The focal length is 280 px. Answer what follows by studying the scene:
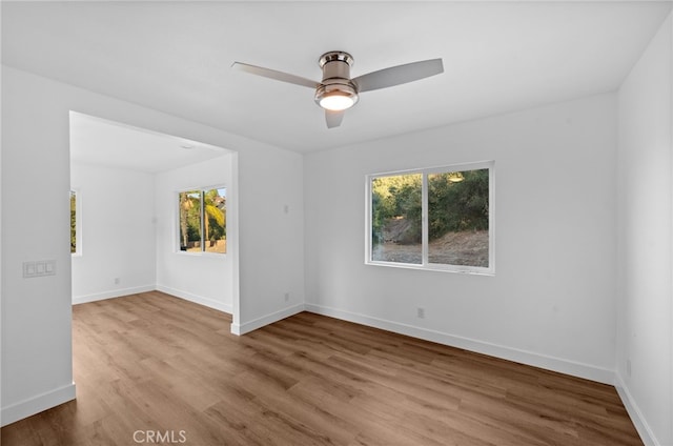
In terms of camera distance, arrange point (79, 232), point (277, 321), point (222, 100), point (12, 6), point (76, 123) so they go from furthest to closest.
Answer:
point (79, 232), point (277, 321), point (76, 123), point (222, 100), point (12, 6)

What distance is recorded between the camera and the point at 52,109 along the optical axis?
212 cm

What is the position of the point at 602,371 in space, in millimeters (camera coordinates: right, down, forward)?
(2269, 1272, 2391)

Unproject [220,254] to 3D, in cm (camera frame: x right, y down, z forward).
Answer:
(-195, 52, 468)

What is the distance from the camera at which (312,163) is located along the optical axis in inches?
170

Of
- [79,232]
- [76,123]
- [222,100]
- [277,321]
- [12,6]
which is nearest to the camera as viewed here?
[12,6]

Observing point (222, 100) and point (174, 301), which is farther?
point (174, 301)

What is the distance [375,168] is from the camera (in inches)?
145

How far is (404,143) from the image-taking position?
11.3ft

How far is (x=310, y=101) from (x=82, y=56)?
156cm

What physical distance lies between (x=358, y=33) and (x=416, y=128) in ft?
6.07

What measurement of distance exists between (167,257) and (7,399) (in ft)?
12.7

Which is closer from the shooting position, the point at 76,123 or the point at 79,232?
the point at 76,123

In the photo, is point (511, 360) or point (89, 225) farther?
point (89, 225)

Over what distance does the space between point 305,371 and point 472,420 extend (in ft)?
4.60

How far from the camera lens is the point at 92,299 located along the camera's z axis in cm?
498

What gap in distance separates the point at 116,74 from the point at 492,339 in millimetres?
4014

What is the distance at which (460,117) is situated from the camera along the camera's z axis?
9.43 ft

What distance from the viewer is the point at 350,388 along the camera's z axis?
234 centimetres

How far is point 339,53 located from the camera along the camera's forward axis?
5.65 ft

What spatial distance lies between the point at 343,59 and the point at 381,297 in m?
2.81

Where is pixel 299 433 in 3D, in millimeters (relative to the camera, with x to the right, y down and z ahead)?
(-245, 1382, 1834)

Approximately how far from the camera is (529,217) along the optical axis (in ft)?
8.87
